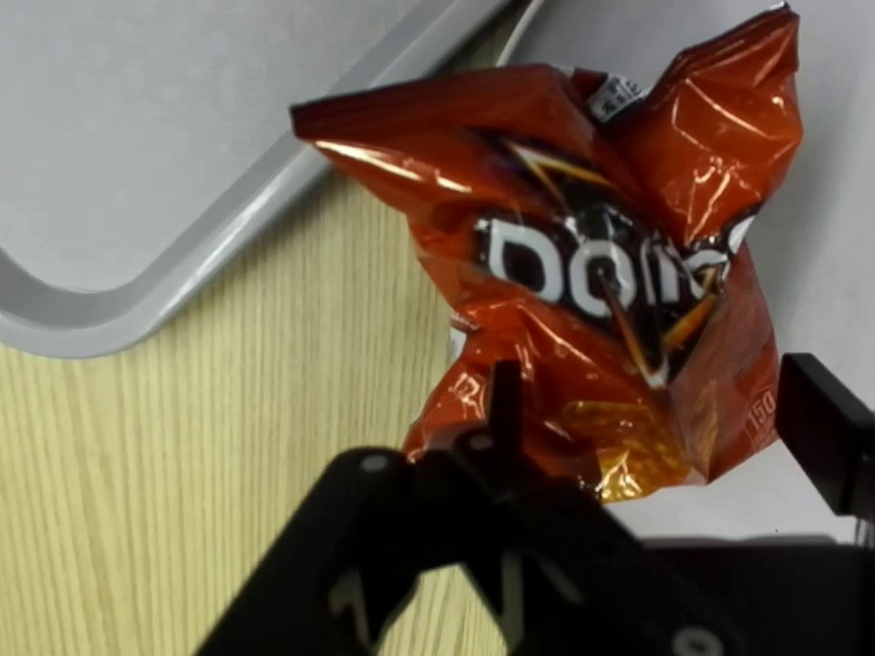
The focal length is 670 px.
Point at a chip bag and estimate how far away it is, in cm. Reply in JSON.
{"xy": [580, 185], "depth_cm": 13.5}
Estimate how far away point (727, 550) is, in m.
0.092
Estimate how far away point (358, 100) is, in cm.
13.2
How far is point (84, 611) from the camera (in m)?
0.285
